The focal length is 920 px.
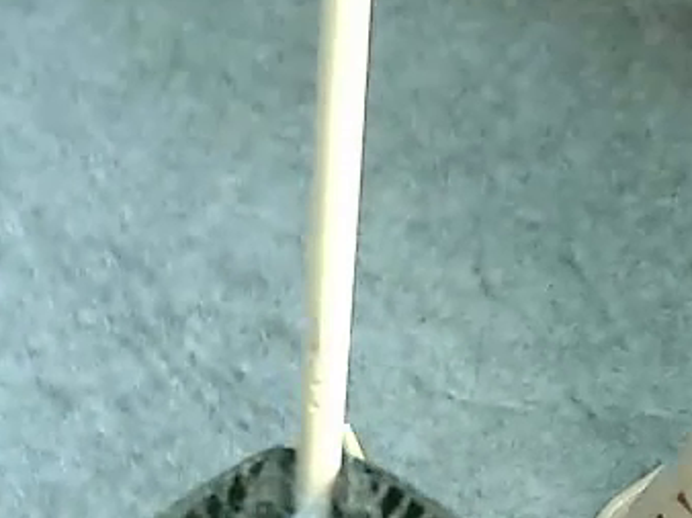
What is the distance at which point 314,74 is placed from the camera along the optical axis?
0.337 meters

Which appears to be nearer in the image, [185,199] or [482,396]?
[482,396]

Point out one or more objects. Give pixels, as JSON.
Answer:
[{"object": "single wooden chopstick", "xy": [334, 158]}]

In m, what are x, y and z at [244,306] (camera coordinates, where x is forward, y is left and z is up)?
(0.289, 0.032, -0.015)

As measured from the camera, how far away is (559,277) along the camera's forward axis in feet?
0.982

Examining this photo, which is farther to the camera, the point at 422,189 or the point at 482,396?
the point at 422,189

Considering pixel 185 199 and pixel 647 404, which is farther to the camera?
pixel 185 199

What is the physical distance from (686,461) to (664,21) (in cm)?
21.9

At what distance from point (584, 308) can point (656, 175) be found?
0.062 metres

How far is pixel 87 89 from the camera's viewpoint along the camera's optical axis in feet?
1.079

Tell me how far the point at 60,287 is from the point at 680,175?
0.694ft

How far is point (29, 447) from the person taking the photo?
0.863ft

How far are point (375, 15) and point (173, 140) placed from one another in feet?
0.305

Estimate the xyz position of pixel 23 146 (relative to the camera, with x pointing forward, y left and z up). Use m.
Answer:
(0.316, 0.108, 0.038)

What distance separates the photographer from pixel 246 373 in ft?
0.911

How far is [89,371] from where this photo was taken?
0.276 metres

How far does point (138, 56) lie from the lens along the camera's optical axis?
1.107ft

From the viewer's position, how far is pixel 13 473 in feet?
0.850
